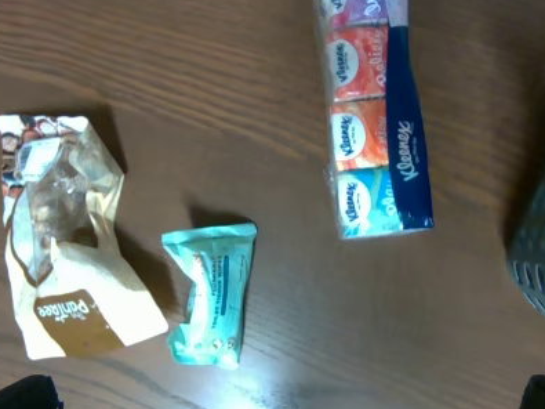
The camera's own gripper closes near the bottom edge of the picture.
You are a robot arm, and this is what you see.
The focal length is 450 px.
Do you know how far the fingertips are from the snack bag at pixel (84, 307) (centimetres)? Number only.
32.4
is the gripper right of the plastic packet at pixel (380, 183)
No
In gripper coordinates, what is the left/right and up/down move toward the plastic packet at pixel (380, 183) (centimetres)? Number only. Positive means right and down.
(8.5, 3.8)
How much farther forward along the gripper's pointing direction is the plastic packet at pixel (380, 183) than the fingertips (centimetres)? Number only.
26.0
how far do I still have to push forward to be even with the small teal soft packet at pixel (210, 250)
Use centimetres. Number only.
25.7
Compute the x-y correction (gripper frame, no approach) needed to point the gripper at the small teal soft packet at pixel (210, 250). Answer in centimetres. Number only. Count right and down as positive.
(-4.9, 9.5)
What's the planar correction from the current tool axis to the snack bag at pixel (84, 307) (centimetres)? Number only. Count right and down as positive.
(-15.7, 14.3)
